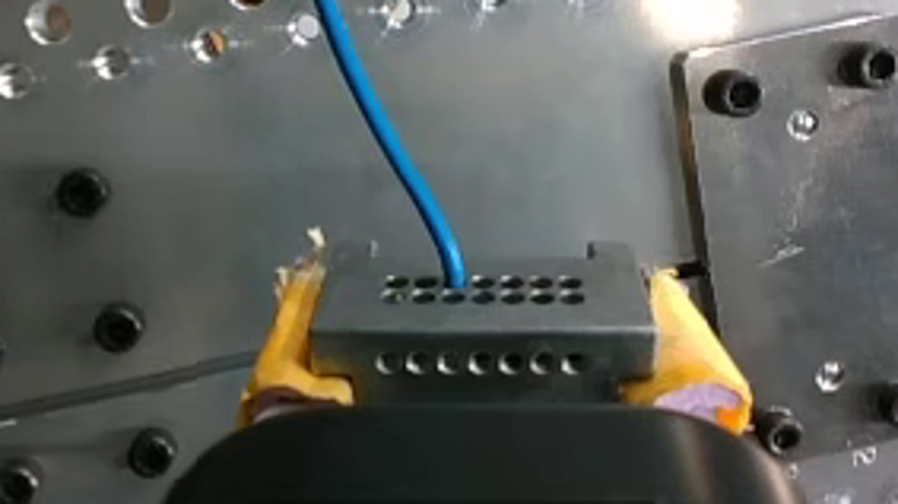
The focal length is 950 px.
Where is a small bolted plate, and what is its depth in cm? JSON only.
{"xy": [801, 169], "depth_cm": 21.3}
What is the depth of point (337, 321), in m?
0.11
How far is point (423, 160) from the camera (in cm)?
20.9
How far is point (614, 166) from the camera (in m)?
0.21
